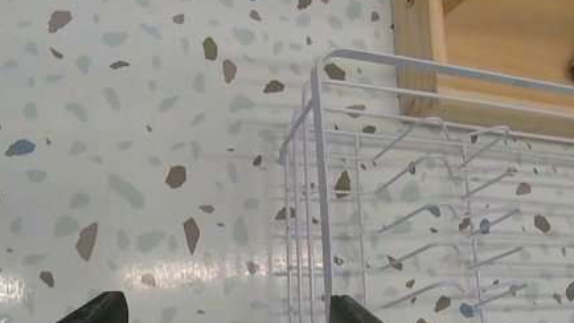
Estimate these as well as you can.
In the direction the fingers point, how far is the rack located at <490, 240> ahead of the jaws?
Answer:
approximately 21.9 cm
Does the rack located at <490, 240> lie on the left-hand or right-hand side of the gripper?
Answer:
right
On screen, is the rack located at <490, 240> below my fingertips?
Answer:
no
